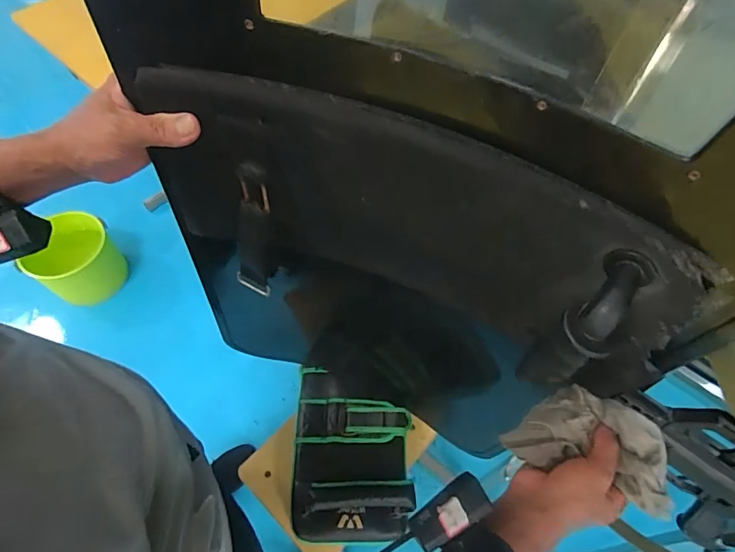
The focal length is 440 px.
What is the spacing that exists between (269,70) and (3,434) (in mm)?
291

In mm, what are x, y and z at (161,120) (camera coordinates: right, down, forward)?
(-160, -121, 341)

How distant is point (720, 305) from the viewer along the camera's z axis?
310 mm

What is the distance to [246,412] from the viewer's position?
1.29 metres

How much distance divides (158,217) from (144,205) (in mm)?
65

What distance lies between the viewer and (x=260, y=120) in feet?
1.12

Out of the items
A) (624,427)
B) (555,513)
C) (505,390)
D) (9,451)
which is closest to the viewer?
(9,451)

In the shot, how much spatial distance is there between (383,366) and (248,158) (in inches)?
20.59

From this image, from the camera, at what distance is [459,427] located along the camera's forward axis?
0.76 metres

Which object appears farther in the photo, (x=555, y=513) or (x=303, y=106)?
(x=555, y=513)

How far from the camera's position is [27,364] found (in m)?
0.32

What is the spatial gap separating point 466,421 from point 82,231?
1.41 metres

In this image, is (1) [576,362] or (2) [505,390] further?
(2) [505,390]

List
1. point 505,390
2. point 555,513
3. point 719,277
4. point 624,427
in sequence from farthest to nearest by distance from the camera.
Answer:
point 505,390
point 624,427
point 555,513
point 719,277

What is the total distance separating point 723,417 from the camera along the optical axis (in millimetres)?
531

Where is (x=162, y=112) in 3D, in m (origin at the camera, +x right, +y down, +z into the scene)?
(-0.158, -0.127, 0.339)

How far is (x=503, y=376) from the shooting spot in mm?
733

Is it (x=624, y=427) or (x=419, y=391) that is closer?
(x=624, y=427)

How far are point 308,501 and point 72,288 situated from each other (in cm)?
111.8

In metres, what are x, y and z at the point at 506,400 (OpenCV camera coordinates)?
(0.231, 0.206, 0.726)

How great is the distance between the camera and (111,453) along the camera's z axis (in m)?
0.32

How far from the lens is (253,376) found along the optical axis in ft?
4.35

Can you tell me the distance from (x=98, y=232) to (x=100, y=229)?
1.2 centimetres
